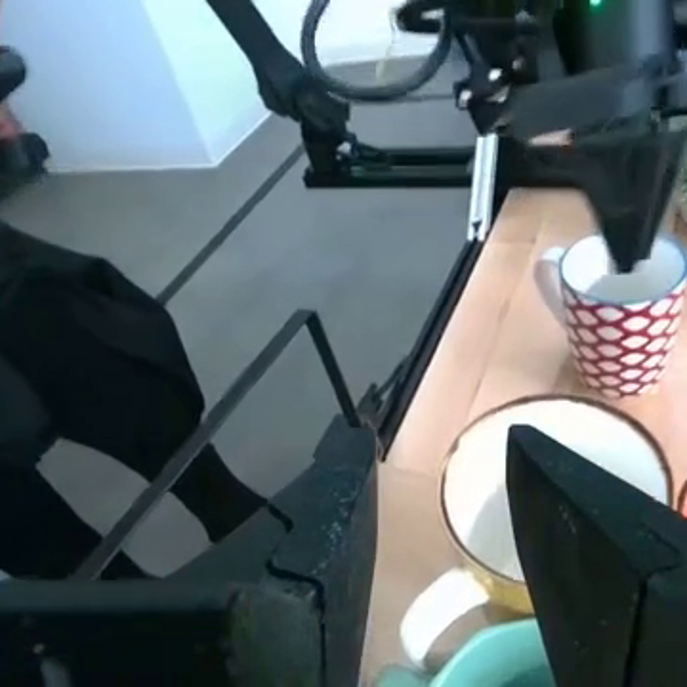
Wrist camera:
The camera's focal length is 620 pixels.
lateral correction for the white mug at 581,422: right
required lateral move for the teal mug at 500,657: right
tool tip to the teal mug at 500,657 along axis: 80mm
the white mug at 581,422 distance from lens: 268mm
up-down alignment to the teal mug at 500,657, tool frame: down: 136mm
